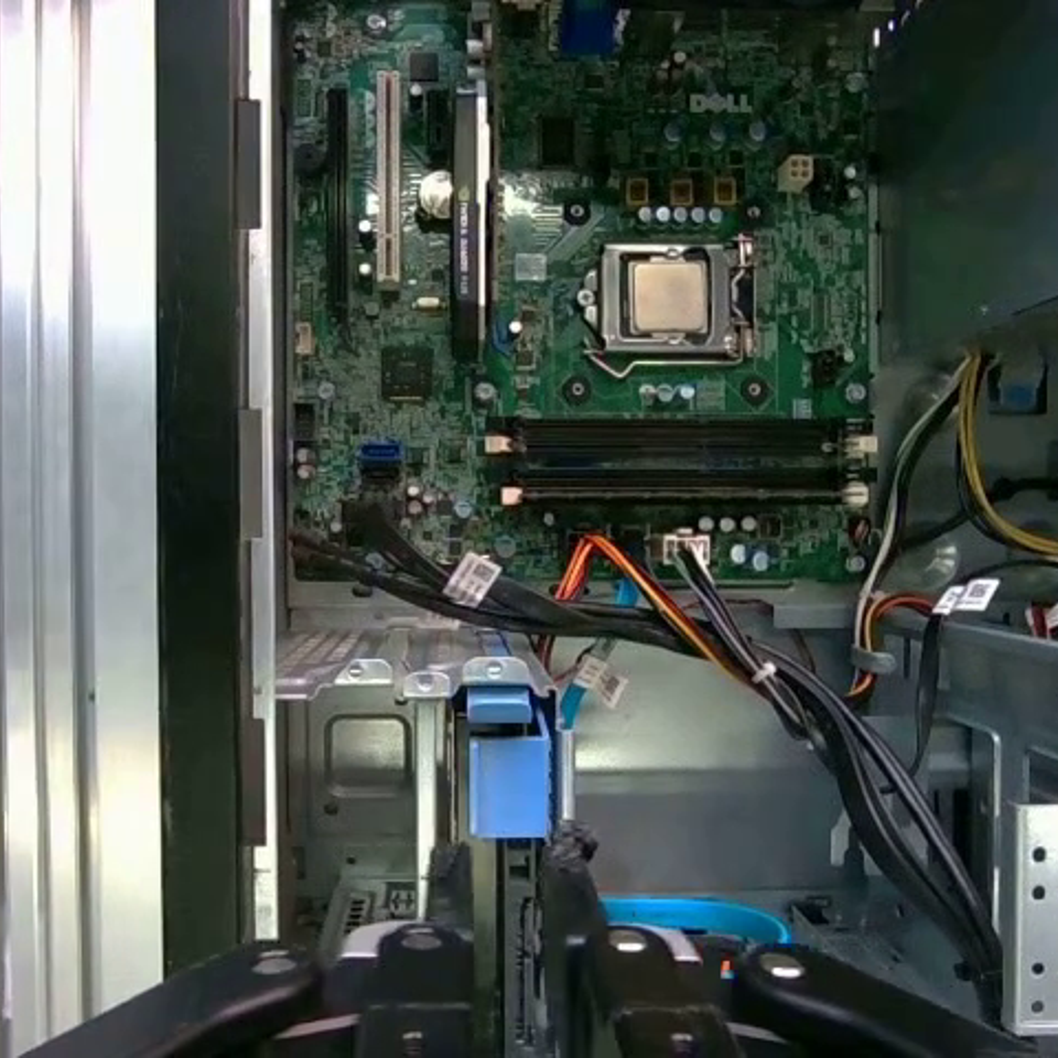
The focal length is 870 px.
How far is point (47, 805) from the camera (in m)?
0.383
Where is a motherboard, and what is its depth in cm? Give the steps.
Position in the image: (580, 221)
Opposite edges: (289, 293), (869, 293)
Size in pixels = 869 - 289 = 580 px
Physical size ≈ 24.5 cm
Depth = focal length × physical size / size in pixels = 870 × 24.5 / 580 = 36.8 cm
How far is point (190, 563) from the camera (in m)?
0.208
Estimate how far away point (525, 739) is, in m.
0.229
